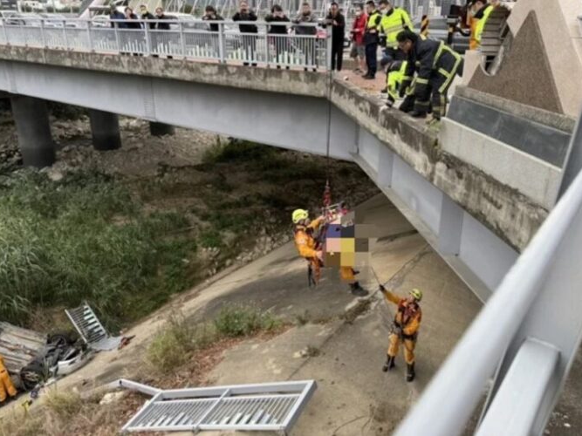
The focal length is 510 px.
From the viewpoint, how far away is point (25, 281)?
39.7 feet

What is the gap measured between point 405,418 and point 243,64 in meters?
11.2

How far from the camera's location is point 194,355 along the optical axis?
859 centimetres

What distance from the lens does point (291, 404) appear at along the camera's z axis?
20.4 feet

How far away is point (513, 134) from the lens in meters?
4.06

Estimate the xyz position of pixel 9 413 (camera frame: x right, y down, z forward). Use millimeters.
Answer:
(-4633, 3222, 8482)

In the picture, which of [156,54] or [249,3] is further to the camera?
[249,3]

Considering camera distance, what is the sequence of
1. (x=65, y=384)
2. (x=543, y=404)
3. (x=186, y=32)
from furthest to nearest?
(x=186, y=32) → (x=65, y=384) → (x=543, y=404)

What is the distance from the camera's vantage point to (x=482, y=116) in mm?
4588

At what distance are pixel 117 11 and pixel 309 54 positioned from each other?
8.95 m

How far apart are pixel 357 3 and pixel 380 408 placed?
531 inches

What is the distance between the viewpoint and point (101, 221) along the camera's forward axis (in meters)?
15.7

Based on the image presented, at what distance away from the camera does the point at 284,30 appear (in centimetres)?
1191

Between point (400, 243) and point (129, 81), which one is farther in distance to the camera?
point (129, 81)

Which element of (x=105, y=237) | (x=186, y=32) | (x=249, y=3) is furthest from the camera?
(x=249, y=3)

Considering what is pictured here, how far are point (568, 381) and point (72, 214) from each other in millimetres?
15035

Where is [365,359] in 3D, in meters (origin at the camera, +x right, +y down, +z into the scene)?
(1.07, 2.04, 7.30)

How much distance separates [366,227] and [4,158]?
2223 cm

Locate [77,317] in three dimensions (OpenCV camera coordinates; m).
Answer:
(-4.87, 2.28, 11.72)

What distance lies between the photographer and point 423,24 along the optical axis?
8.77 m

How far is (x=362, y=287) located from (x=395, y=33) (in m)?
4.73

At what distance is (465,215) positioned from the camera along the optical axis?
5103mm

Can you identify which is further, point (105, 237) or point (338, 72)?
point (105, 237)
